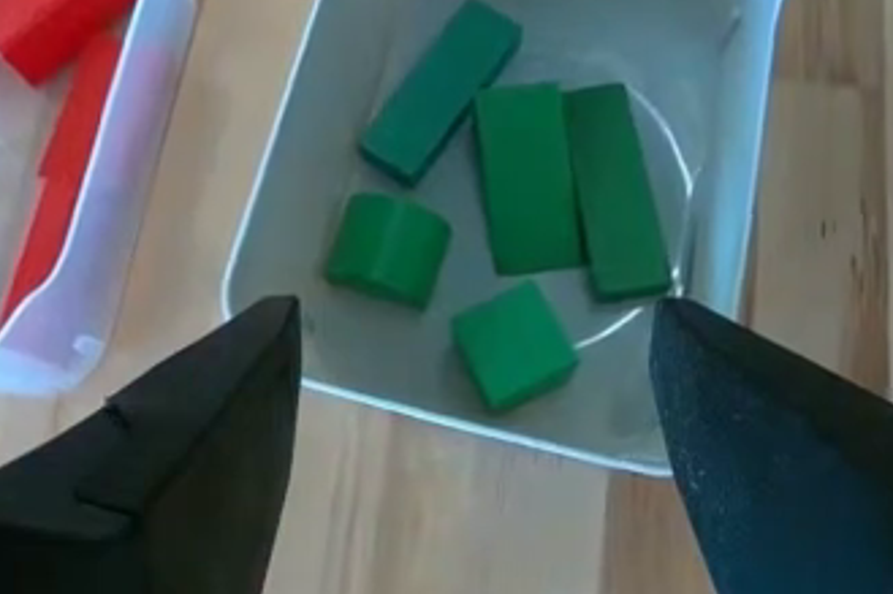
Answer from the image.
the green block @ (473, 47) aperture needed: 2.6 centimeters
